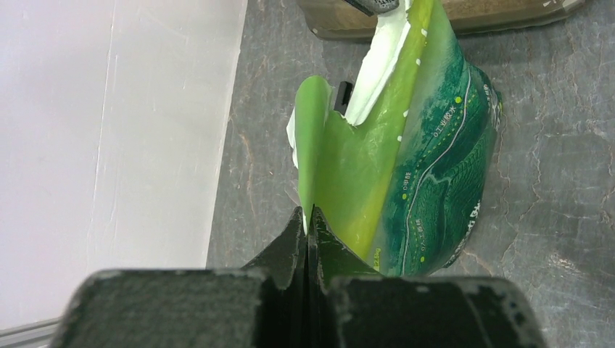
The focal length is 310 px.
- Depth reading at point x=93, y=135? (Unit: inches)
- 21.5 in
- Distance of point x=80, y=200 from the lens? (Unit: inches)
- 21.8 in
- Verify: point x=523, y=35 has smaller depth from the camera than point x=140, y=150. Write 1 for yes and 0 for no.
- 1
- How far does point x=457, y=198 lie from the point of view of this shot? (Unit: inches)
- 10.6 in
